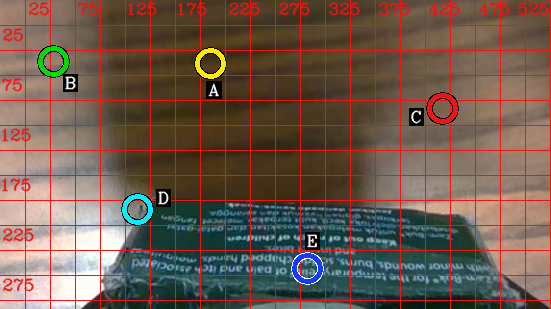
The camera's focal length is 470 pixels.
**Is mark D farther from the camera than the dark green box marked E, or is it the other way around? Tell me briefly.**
It would be mark D.

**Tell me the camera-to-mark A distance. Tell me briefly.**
Roughly 124mm from the viewpoint.

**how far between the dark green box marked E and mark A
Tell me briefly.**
I'd say 73mm.

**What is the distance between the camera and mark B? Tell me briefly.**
I'd estimate 119mm.

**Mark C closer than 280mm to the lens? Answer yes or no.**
yes

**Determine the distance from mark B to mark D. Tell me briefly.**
Estimated: 44mm.

